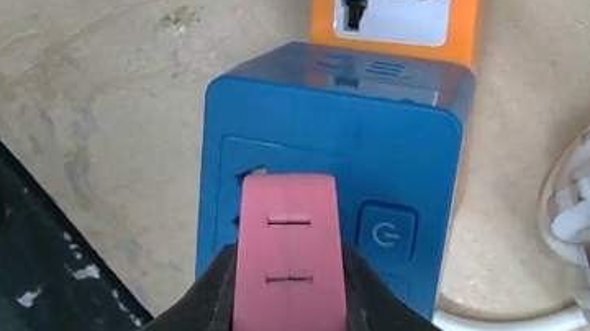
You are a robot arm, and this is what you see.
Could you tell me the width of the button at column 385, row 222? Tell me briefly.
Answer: The width of the button at column 385, row 222 is 12 mm.
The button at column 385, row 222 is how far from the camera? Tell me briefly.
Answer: Along the camera's viewing axis, the button at column 385, row 222 is 159 mm out.
